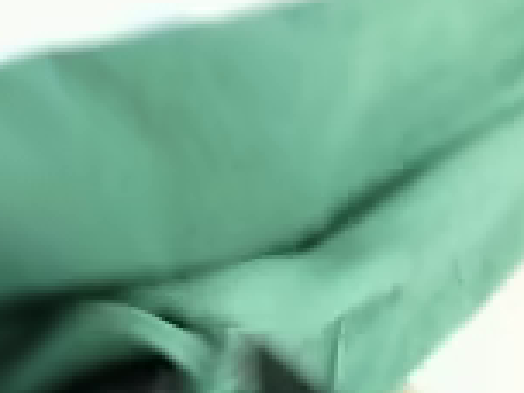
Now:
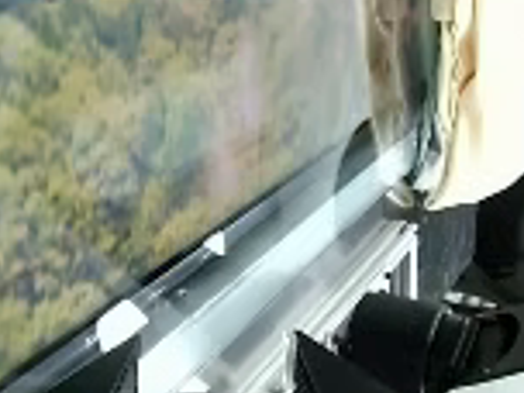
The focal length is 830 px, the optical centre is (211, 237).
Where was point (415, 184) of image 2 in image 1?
out of view
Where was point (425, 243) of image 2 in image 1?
out of view
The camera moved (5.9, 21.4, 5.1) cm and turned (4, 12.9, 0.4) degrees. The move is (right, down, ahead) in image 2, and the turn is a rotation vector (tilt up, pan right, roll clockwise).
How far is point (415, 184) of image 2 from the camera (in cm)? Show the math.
Same point in image 1: out of view, so can't triangulate
Depth by eye ≈ 88.0 cm
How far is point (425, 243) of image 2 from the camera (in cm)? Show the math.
Same point in image 1: out of view, so can't triangulate
Depth by eye ≈ 94.7 cm
